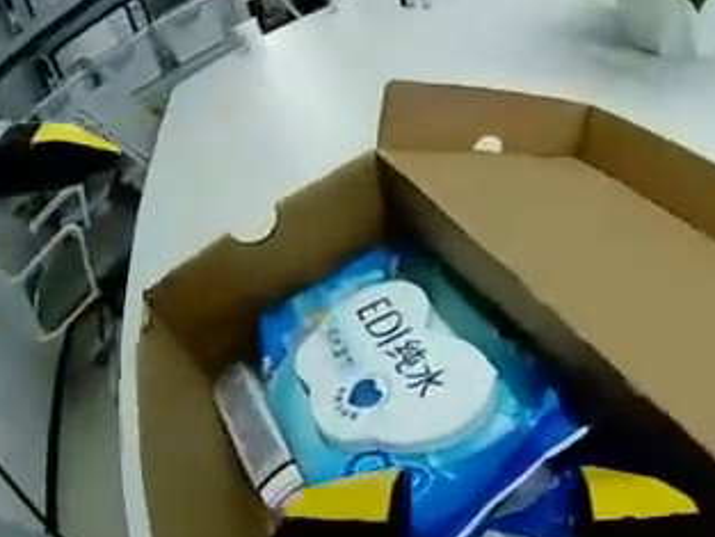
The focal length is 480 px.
**Question:** What's the range from the camera to pixel 286,92?
Options: 15 inches | 29 inches | 57 inches | 113 inches
**Answer:** 29 inches

**Question:** Find how much deeper the blue soft pack @ 382,373 is than pixel 597,378 in this image. (in inches) Round it.
**Answer:** 3 inches

**Question:** I need the actual distance from the blue soft pack @ 382,373 to pixel 382,206, not the on-screen one.
Options: 2 inches | 1 inch | 8 inches | 4 inches
**Answer:** 4 inches

**Question:** Which is nearest the camera out of pixel 325,129 and pixel 195,323?
Options: pixel 325,129 | pixel 195,323
**Answer:** pixel 195,323

**Question:** how far between pixel 195,323 and pixel 293,382
Options: 2 inches | 3 inches | 1 inch | 6 inches
**Answer:** 3 inches

**Question:** How much more depth does pixel 535,60 have than pixel 293,382?
Options: 10 inches | 18 inches
**Answer:** 10 inches

**Question:** what depth is pixel 382,206 at
Options: 6 inches | 11 inches
**Answer:** 11 inches

